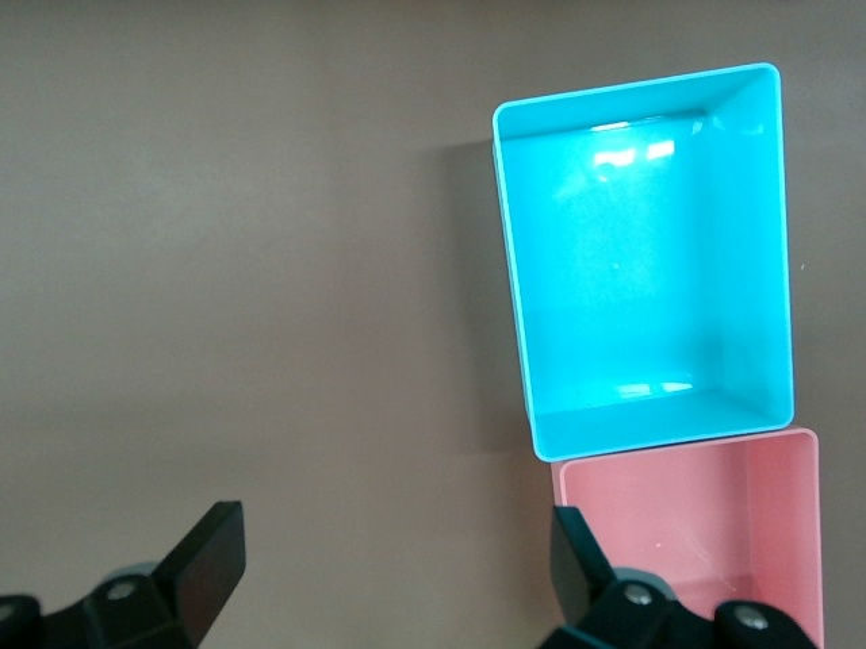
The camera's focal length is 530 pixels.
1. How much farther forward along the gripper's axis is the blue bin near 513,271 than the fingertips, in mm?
305 mm
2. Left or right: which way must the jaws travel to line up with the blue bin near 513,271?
right
